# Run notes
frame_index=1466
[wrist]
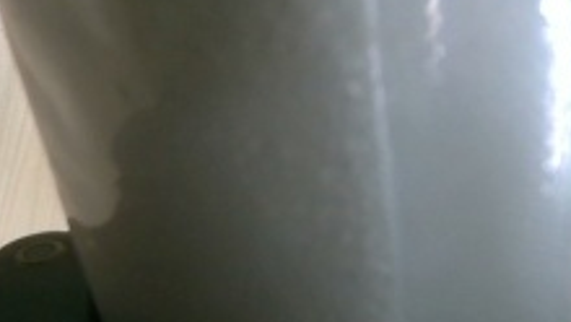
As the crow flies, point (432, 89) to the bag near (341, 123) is 0.010 m.
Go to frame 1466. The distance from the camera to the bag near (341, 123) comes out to 0.053 m.
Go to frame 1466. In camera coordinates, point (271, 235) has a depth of 0.056 m.
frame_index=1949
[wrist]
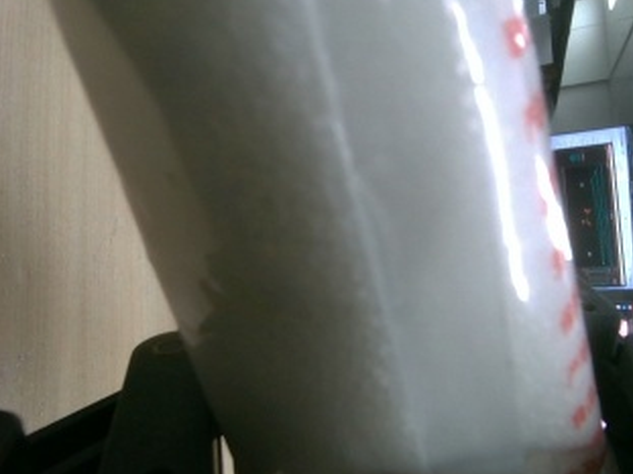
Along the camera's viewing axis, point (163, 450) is 0.057 m out.
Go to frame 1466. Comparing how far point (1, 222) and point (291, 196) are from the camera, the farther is point (1, 222).
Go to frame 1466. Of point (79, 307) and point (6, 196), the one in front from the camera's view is point (79, 307).
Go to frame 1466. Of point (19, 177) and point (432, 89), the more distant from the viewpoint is point (19, 177).
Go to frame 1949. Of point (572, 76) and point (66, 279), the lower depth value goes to point (66, 279).
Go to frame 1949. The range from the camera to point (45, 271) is 0.155 m.
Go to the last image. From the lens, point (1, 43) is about 0.146 m away.
